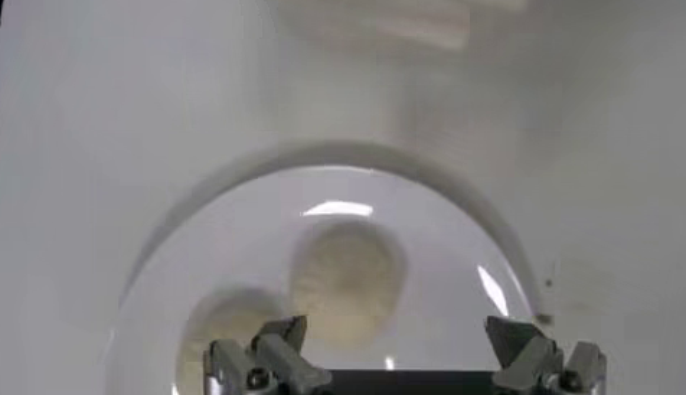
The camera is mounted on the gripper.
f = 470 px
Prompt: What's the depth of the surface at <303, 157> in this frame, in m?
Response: 0.363 meters.

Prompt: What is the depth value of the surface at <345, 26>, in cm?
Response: The camera is 37.3 centimeters from the surface at <345, 26>.

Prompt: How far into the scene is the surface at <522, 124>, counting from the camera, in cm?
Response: Its depth is about 37.3 centimeters.

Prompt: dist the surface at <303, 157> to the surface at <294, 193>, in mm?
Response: Estimated: 37 millimeters.

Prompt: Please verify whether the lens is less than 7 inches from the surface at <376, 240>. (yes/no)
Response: No.

